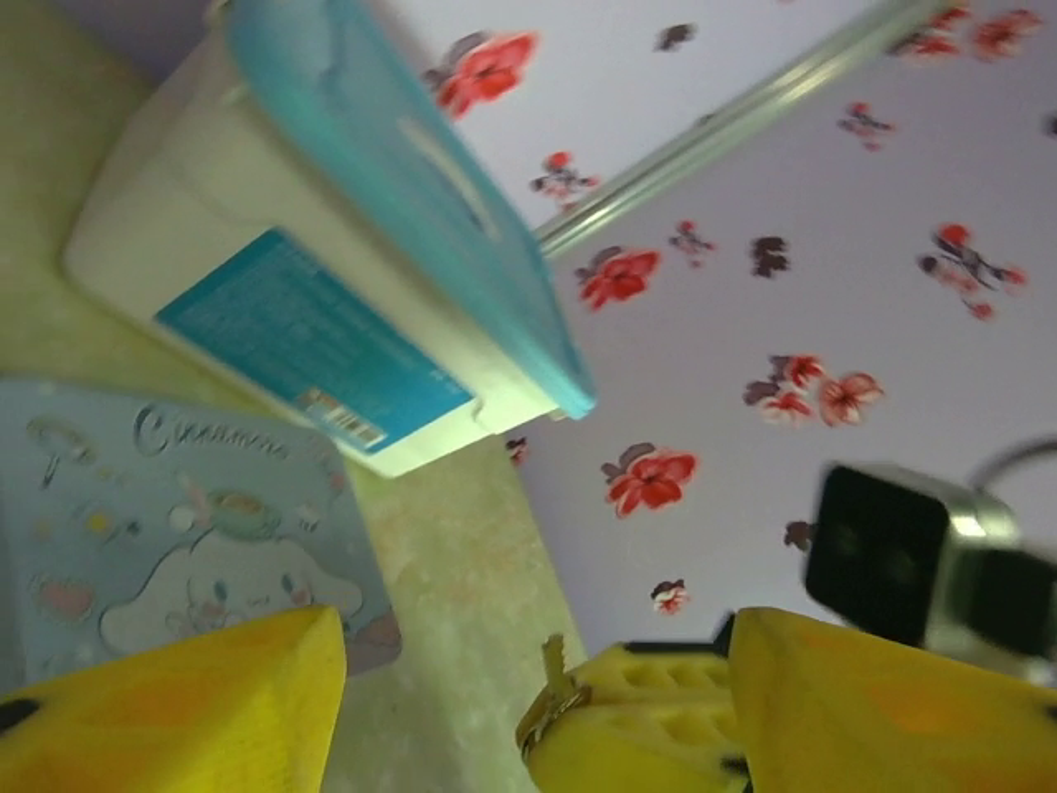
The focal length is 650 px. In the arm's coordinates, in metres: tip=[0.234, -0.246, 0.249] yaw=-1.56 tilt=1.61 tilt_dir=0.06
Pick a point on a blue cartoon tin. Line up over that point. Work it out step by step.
Blue cartoon tin: at (184, 529)
Going straight down, the gripper lands: below the picture
Error right in the picture ≈ -0.003 m
Error up in the picture ≈ 0.125 m
Picture right, in the arm's axes = (cos(yaw), sin(yaw)) = (cos(-1.56), sin(-1.56)) = (0.011, -1.000)
Picture up, in the arm's axes = (-sin(yaw), cos(yaw)) = (1.000, 0.011)
Move = error right × picture right + error up × picture up = -0.003 × (0.011, -1.000) + 0.125 × (1.000, 0.011) = (0.125, 0.004) m
New position = tip + move = (0.234, -0.246) + (0.125, 0.004) = (0.359, -0.242) m
Distance to move = √(0.125² + 0.004²) = 0.125 m
Lined up already (within 0.02 m)? 0.125 ≥ 0.02, so no
